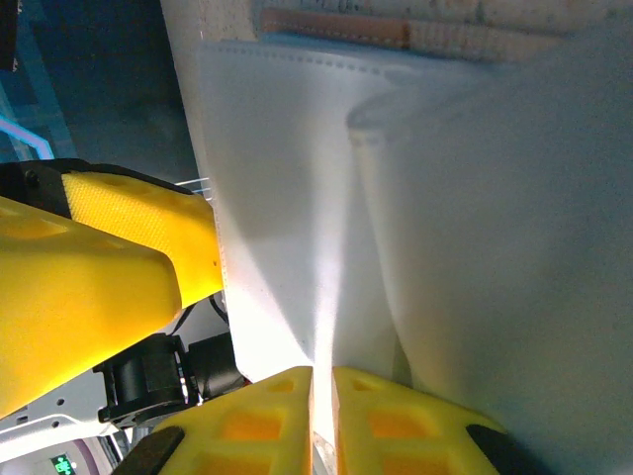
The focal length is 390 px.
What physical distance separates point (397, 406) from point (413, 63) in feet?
0.189

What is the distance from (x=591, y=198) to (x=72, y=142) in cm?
69.1

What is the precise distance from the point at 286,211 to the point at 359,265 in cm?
2.3

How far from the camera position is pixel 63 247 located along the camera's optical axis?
0.236 feet

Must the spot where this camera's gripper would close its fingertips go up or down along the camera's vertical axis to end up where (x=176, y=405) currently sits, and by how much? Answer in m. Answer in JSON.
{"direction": "down", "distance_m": 0.127}

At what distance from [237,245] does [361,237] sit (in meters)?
0.050

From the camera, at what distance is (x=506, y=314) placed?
0.057 meters

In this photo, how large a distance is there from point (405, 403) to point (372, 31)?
0.225 feet

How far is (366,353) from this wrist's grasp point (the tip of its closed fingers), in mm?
14

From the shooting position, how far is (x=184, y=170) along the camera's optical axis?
0.652 meters

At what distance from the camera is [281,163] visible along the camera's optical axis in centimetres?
8.7

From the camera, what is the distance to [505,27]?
0.045 m

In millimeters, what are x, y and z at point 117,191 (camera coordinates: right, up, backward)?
(-60, 15, -115)

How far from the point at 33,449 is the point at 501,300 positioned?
1.444 ft

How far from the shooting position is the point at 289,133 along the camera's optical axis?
0.081m

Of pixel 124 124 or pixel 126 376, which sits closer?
pixel 126 376

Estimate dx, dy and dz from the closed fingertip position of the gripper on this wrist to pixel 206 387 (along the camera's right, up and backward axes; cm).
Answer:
(-12.1, -12.1, -31.8)

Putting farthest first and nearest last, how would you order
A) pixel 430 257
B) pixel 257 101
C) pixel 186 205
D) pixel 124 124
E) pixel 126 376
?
pixel 124 124 → pixel 126 376 → pixel 186 205 → pixel 257 101 → pixel 430 257

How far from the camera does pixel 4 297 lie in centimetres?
6.6

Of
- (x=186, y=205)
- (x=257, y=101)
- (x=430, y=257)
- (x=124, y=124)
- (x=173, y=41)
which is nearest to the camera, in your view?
(x=430, y=257)

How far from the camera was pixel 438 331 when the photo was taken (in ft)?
0.226

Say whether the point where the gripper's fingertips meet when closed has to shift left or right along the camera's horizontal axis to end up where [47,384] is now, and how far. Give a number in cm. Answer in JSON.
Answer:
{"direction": "left", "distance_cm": 5.2}

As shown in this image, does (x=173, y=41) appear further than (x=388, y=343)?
Yes

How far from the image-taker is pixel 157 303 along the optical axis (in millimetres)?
81

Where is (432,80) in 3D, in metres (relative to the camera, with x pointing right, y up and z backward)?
(0.016, 0.023, -0.055)

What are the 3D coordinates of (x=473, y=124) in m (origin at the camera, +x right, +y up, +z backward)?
(0.021, 0.016, -0.051)

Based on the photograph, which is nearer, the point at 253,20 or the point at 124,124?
the point at 253,20
